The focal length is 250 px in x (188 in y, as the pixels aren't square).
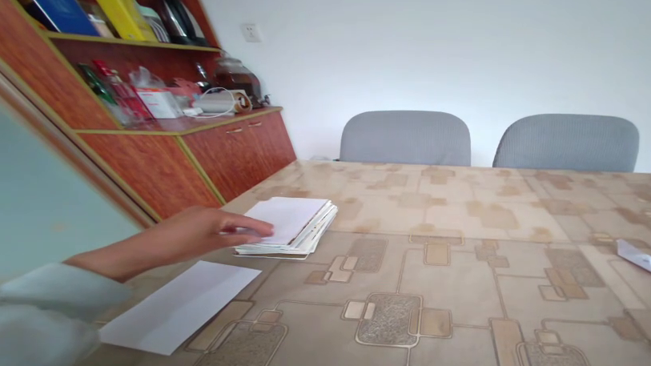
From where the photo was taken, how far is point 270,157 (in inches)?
70.56

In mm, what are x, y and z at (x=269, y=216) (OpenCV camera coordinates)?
(-84, 73, 445)

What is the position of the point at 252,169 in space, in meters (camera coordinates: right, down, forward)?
(-0.361, -0.080, 1.615)

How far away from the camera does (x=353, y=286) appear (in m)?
0.306

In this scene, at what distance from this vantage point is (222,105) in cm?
163.9

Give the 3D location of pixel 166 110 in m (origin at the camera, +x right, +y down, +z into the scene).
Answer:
(-0.656, -0.399, 1.533)

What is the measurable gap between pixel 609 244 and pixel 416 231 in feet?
1.047

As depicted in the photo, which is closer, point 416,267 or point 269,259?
point 416,267

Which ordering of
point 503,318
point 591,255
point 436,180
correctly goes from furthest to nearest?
point 436,180
point 591,255
point 503,318

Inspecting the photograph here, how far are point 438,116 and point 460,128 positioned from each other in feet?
0.266

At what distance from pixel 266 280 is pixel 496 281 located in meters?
0.302

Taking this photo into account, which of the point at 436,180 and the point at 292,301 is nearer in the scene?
the point at 292,301

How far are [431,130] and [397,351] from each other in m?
0.732

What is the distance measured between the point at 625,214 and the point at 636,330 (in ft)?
1.097

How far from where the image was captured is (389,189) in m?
0.576

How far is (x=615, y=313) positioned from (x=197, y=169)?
146.2 cm

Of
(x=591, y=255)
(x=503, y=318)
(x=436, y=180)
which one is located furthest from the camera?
(x=436, y=180)

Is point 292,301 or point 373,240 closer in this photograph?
point 292,301

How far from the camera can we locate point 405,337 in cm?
21.7

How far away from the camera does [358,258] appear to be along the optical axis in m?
0.356

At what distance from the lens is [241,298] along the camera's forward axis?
12.86 inches

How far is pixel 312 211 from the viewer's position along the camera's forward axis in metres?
0.440

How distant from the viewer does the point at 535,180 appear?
52.0 cm
